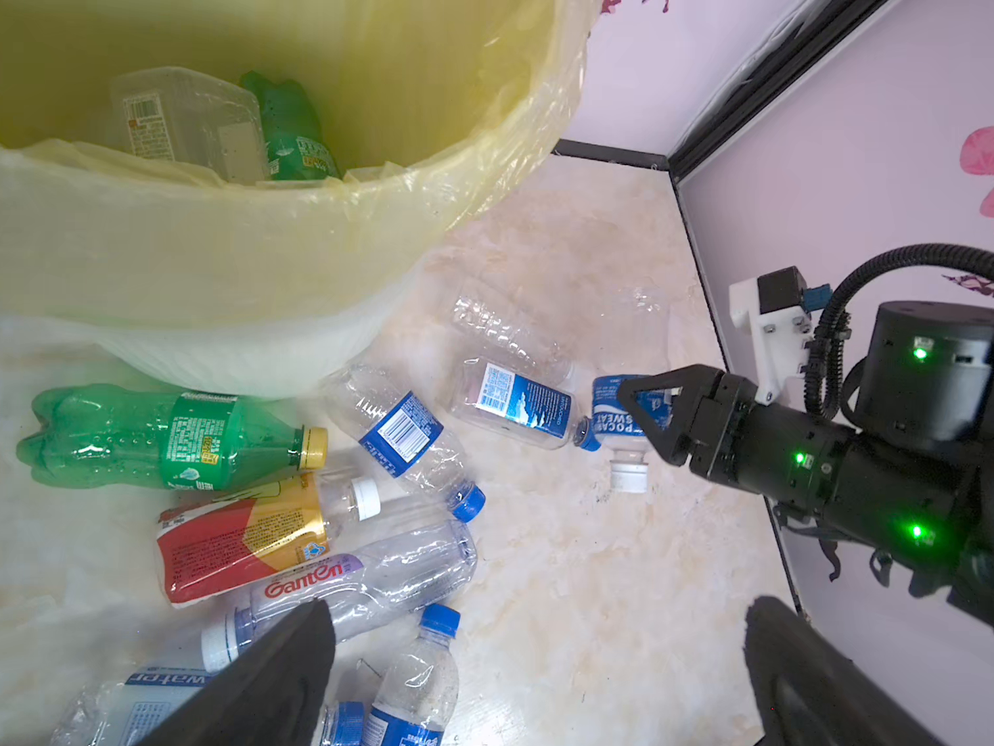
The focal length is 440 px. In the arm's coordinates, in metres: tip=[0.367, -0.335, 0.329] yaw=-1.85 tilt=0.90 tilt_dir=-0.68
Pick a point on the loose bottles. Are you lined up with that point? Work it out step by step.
Loose bottles: pixel (376, 567)
Where the gripper would land if it went straight down: (367, 571)
Gap right in the image ~ 0.006 m
Gap up in the image ~ 0.002 m
Image right, in the arm's axes = (cos(yaw), sin(yaw)) = (cos(-1.85), sin(-1.85)) = (-0.276, -0.961)
Image up, in the arm's axes = (-sin(yaw), cos(yaw)) = (0.961, -0.276)
Move = gap right * image right + gap up * image up = 0.006 * (-0.276, -0.961) + 0.002 * (0.961, -0.276) = (0.000, -0.006) m
Goal = tip + move = (0.367, -0.335) + (0.000, -0.006) = (0.367, -0.341) m
Distance to move = sqrt(0.000**2 + (-0.006)**2) = 0.006 m
Lined up (within 0.02 m)? 0.006 < 0.02, so yes
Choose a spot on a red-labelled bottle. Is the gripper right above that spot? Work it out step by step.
Red-labelled bottle: pixel (225, 546)
Where the gripper would land if it went straight down: (367, 571)
Gap right in the image ~ -0.088 m
Gap up in the image ~ 0.016 m
Image right, in the arm's axes = (cos(yaw), sin(yaw)) = (cos(-1.85), sin(-1.85)) = (-0.276, -0.961)
Image up, in the arm's axes = (-sin(yaw), cos(yaw)) = (0.961, -0.276)
Move = gap right * image right + gap up * image up = -0.088 * (-0.276, -0.961) + 0.016 * (0.961, -0.276) = (0.040, 0.080) m
Goal = tip + move = (0.367, -0.335) + (0.040, 0.080) = (0.407, -0.255) m
Distance to move = sqrt(0.040**2 + 0.080**2) = 0.089 m
Lined up (within 0.02 m)? 0.089 >= 0.02, so no
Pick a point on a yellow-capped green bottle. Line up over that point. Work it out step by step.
Yellow-capped green bottle: pixel (123, 438)
Where the gripper would land if it went straight down: (367, 571)
Gap right in the image ~ -0.151 m
Gap up in the image ~ 0.075 m
Image right, in the arm's axes = (cos(yaw), sin(yaw)) = (cos(-1.85), sin(-1.85)) = (-0.276, -0.961)
Image up, in the arm's axes = (-sin(yaw), cos(yaw)) = (0.961, -0.276)
Move = gap right * image right + gap up * image up = -0.151 * (-0.276, -0.961) + 0.075 * (0.961, -0.276) = (0.114, 0.124) m
Goal = tip + move = (0.367, -0.335) + (0.114, 0.124) = (0.481, -0.211) m
Distance to move = sqrt(0.114**2 + 0.124**2) = 0.168 m
Lined up already (within 0.02 m)? 0.168 >= 0.02, so no
